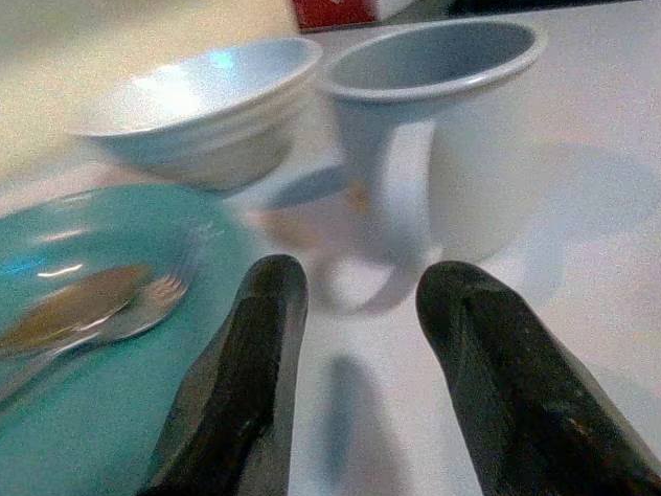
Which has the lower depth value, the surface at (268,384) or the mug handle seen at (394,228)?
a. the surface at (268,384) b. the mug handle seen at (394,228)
a.
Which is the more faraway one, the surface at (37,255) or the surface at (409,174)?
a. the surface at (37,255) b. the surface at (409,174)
a.
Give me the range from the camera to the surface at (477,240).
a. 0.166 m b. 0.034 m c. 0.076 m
a.
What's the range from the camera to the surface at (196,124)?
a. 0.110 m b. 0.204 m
b.
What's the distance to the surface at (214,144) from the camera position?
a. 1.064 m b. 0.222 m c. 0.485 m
b.
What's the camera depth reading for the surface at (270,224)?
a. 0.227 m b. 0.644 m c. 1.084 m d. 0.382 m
a.
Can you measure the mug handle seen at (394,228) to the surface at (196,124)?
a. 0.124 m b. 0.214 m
a.
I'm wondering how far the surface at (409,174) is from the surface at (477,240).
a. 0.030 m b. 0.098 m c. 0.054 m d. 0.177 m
c.
